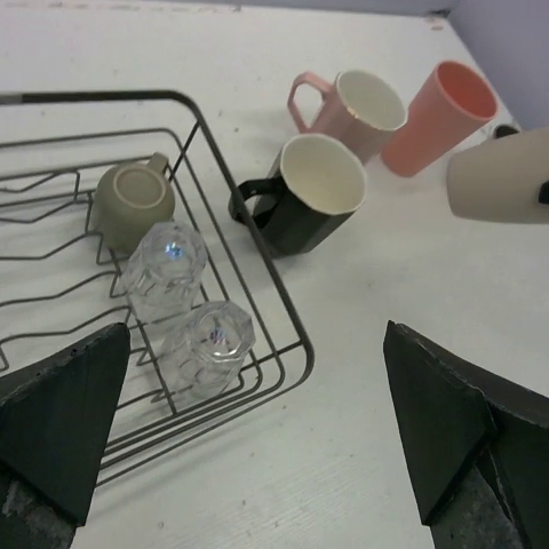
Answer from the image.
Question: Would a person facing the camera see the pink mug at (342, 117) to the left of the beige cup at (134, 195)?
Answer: yes

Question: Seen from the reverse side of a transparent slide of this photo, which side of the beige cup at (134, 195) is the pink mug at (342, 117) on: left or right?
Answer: left

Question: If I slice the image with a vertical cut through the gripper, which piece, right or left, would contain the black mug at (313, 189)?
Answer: right

